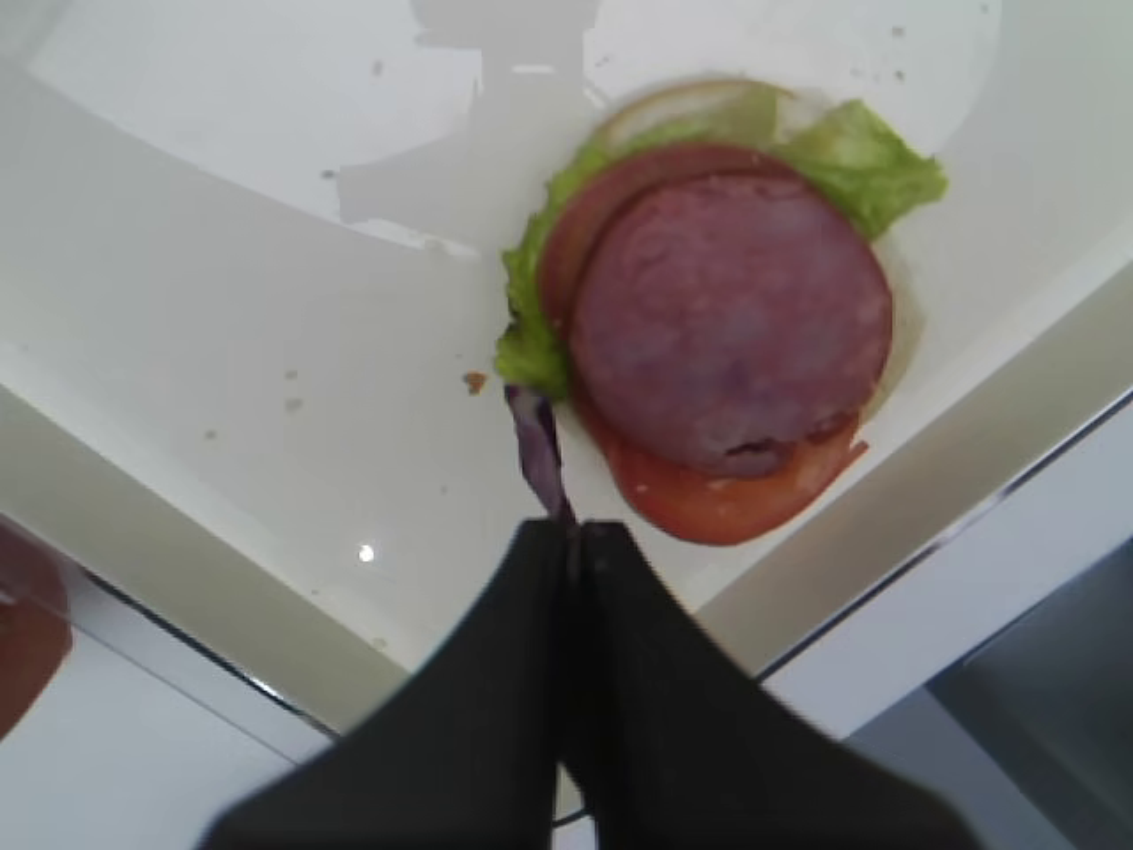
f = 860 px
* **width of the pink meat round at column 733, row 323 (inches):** 2
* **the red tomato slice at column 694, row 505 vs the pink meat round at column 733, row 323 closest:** pink meat round
